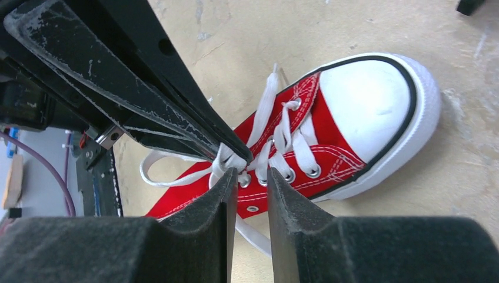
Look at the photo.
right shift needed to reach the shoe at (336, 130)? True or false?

True.

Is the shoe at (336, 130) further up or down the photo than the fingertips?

Up.

